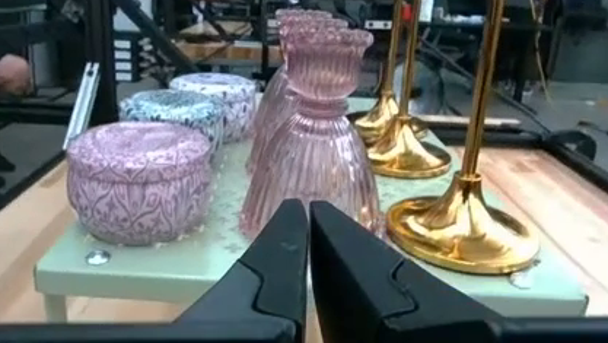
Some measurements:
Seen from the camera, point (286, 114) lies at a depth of 8.5 in.
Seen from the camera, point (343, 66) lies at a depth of 7.6 in.
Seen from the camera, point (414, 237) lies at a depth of 8.4 in.
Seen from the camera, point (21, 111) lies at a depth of 30.2 in.
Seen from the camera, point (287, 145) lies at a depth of 8.1 in.
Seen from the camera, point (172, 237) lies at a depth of 7.9 in.
